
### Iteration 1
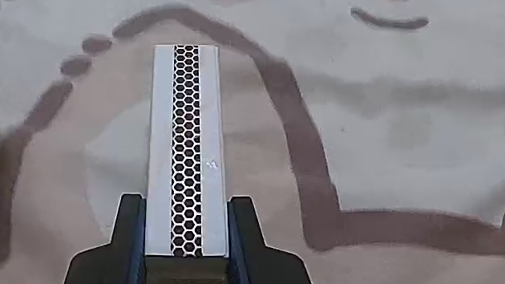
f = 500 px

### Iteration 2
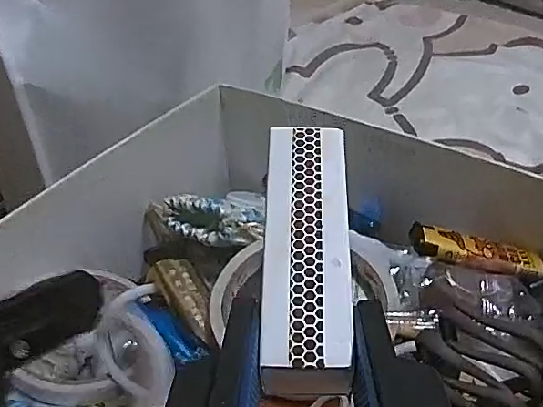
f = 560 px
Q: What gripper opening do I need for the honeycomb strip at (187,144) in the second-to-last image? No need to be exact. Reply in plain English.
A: I'd say 2 cm.
